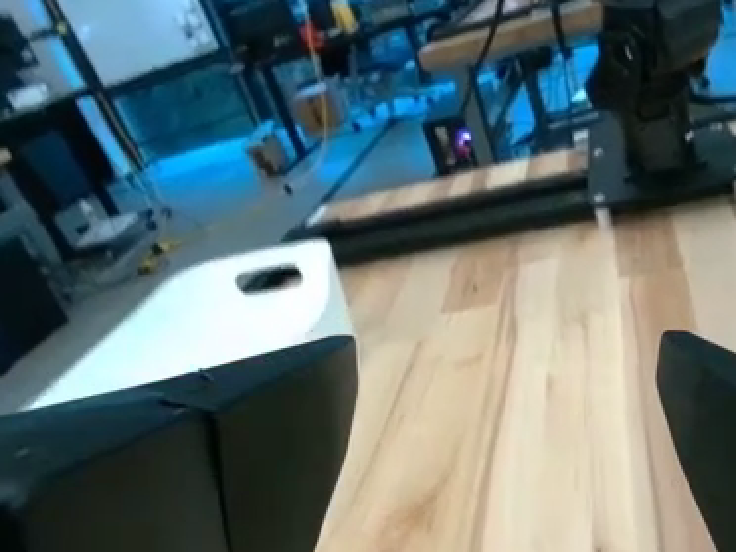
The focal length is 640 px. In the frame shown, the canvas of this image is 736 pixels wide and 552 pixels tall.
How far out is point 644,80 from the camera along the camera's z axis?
451 millimetres

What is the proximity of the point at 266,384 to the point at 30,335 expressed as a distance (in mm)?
3405

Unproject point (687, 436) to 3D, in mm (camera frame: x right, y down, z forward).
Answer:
(47, 24, 91)

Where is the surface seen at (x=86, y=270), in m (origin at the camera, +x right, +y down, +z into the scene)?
(-1.504, -0.036, 3.653)

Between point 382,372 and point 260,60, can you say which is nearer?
point 382,372

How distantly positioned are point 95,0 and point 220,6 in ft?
3.101

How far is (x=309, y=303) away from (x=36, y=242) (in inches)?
131.05

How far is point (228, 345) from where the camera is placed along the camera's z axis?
0.495 meters

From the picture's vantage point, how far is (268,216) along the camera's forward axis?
3.466 m

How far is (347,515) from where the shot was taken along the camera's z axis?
33.4 cm

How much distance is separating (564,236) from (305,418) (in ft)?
1.507

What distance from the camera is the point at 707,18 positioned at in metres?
0.425

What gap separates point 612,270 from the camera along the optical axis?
1.448 feet

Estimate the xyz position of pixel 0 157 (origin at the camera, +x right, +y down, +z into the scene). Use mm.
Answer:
(-1777, -584, 3328)

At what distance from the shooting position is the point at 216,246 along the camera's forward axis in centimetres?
330.1

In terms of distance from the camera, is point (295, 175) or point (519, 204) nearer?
point (519, 204)

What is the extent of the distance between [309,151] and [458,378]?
4.079 meters

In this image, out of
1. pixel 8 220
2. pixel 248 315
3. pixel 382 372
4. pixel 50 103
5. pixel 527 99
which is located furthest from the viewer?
pixel 50 103

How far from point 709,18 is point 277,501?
1.576 ft

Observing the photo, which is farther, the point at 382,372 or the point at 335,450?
the point at 382,372

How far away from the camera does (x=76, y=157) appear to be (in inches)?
154.26

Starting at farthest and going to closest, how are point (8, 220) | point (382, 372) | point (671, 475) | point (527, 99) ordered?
point (8, 220) → point (527, 99) → point (382, 372) → point (671, 475)

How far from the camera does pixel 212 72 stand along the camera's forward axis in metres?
4.392
